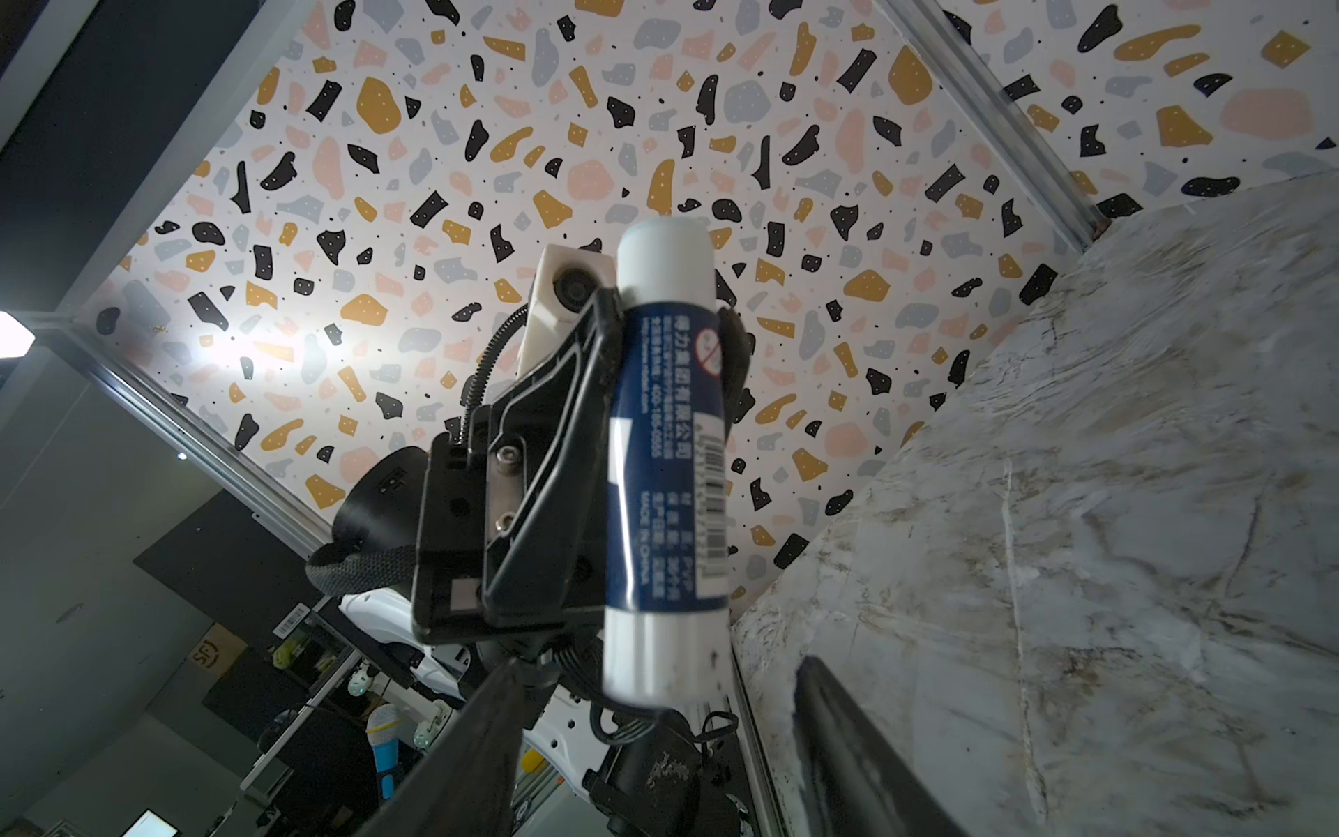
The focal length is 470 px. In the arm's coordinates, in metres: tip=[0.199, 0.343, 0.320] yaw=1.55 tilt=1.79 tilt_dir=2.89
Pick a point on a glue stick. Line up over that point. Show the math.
Glue stick: at (670, 448)
Spot straight below the gripper: (654, 682)
Gap right in the picture: about 0.033 m
Gap up in the picture: about 0.003 m
Picture right, in the arm's axes = (cos(yaw), sin(yaw)) = (cos(1.55), sin(1.55)) = (0.021, 1.000)
Picture up, in the arm's axes = (-sin(yaw), cos(yaw)) = (-1.000, 0.021)
Move = gap right * picture right + gap up * picture up = 0.033 * (0.021, 1.000) + 0.003 * (-1.000, 0.021) = (-0.002, 0.033) m
Target = tip + move = (0.199, 0.343) + (-0.002, 0.033) = (0.197, 0.376) m
Distance to move = sqrt((-0.002)^2 + 0.033^2) = 0.033 m
Lined up before moving (within 0.02 m)? 0.033 >= 0.02, so no
